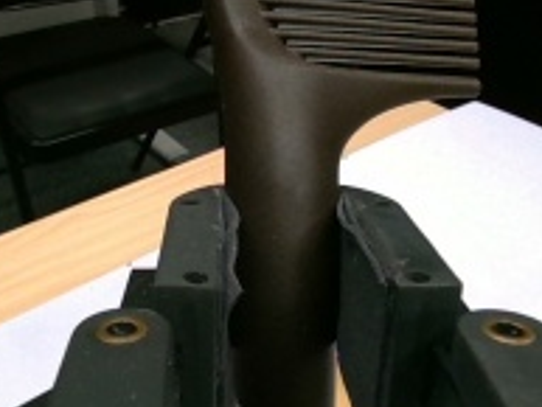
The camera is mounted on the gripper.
Which one is farther, camera-wise: pixel (192, 102) or the comb at (282, 183)? pixel (192, 102)
How much distance separates the camera from pixel (32, 18) in mm? Number only. 1365
Where along the depth axis is pixel (436, 12), counting from the camera in mm? Number only. 112
ok so pixel (332, 254) and pixel (506, 324), which one is further away from the camera in this shot pixel (332, 254)
Would you say pixel (158, 49) lies more than 900 mm from where the camera is? Yep.
What's the depth of pixel (164, 88) in this frame in mm? Number only. 1079
